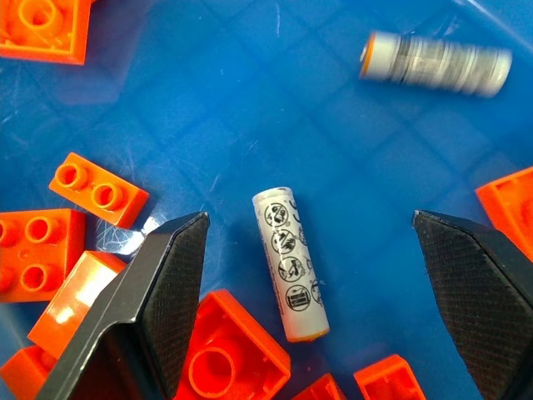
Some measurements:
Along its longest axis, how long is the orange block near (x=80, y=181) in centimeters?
3.2 cm
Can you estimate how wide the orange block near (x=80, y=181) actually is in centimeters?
1.5 cm
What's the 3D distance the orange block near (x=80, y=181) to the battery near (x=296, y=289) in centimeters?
8.3 cm
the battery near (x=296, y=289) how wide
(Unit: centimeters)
1.4 cm
